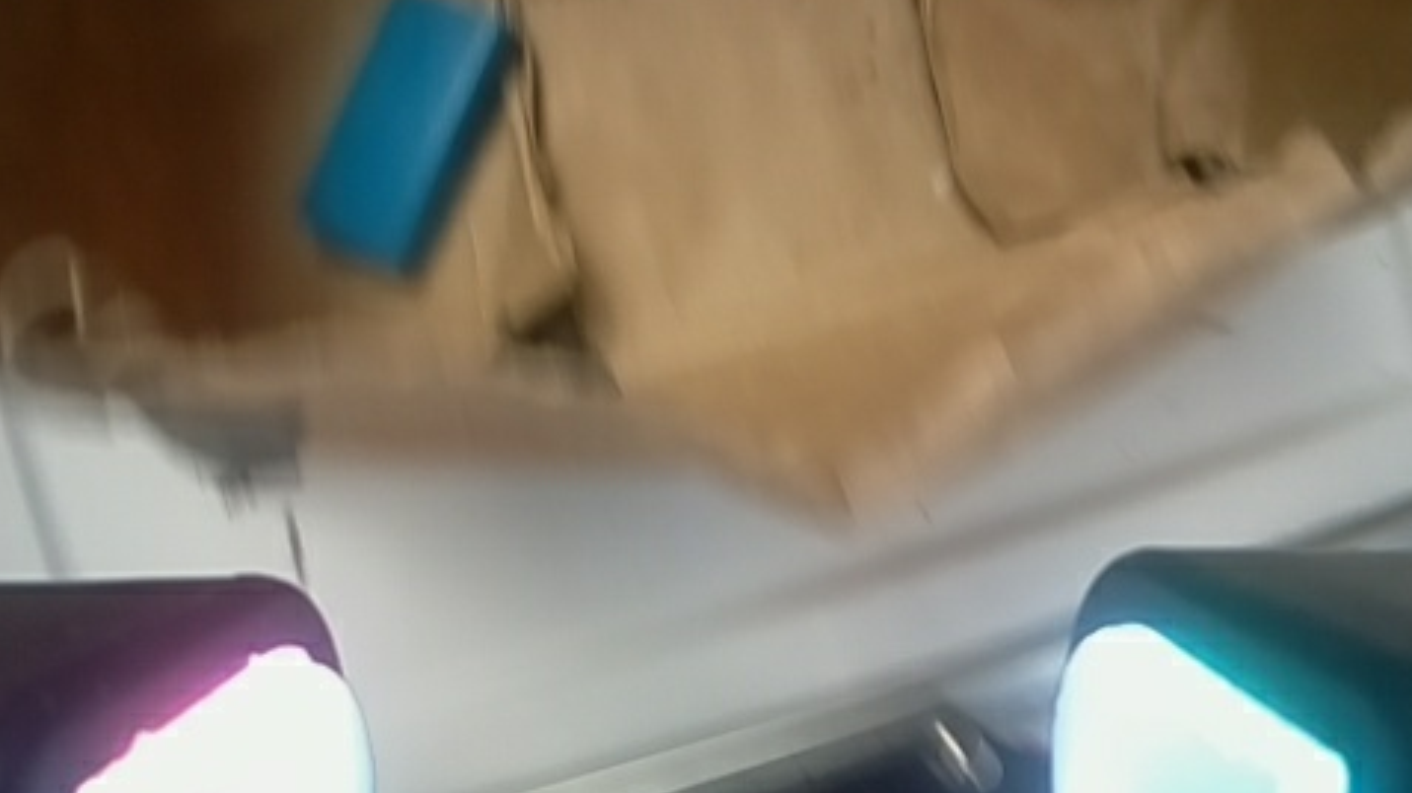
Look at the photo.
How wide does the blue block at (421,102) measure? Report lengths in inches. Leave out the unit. 1.3
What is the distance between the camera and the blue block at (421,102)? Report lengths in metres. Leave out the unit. 0.229
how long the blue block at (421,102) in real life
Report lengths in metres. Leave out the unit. 0.065
